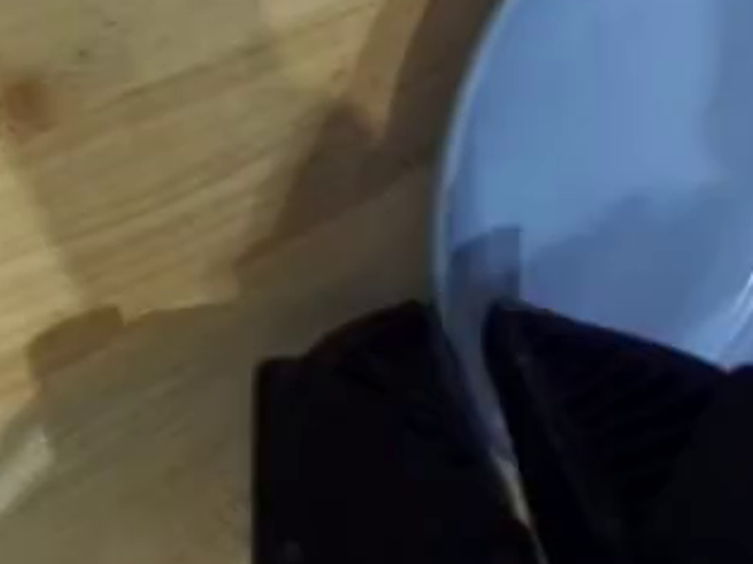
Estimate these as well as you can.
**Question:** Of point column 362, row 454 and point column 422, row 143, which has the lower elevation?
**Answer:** Point column 422, row 143

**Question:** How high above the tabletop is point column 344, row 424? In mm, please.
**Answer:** About 80 mm

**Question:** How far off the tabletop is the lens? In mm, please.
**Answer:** About 169 mm

